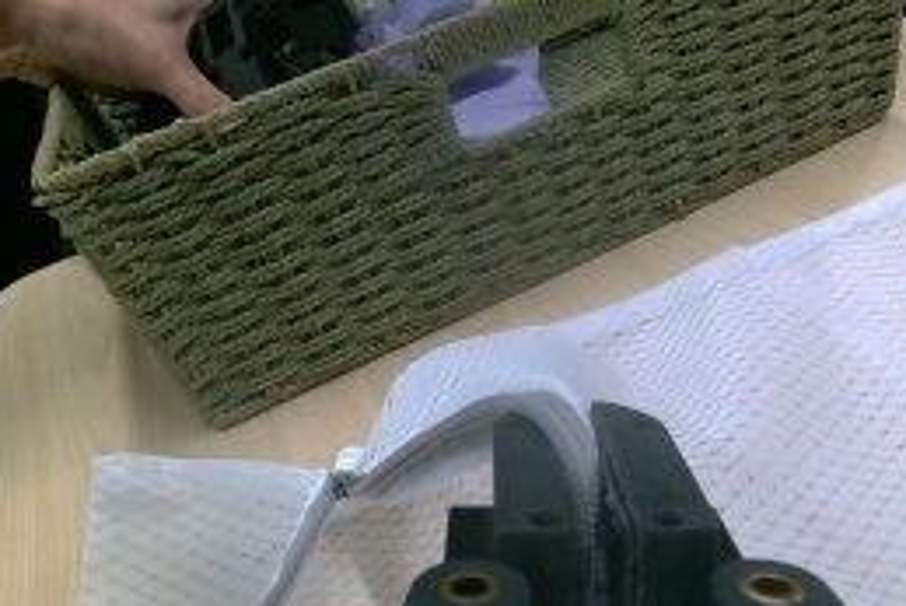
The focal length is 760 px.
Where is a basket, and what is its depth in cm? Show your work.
Position in the image: (466, 225)
Endpoints: (111, 291), (897, 50)
Size in pixels = sqrt((897 - 111)**2 + (291 - 50)**2) = 822 px
Physical size ~ 37.1 cm
Depth = focal length * physical size / size in pixels = 760 * 37.1 / 822 = 34.3 cm
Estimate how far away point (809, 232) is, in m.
0.331
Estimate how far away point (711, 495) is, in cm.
24.6
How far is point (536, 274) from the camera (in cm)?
35.3
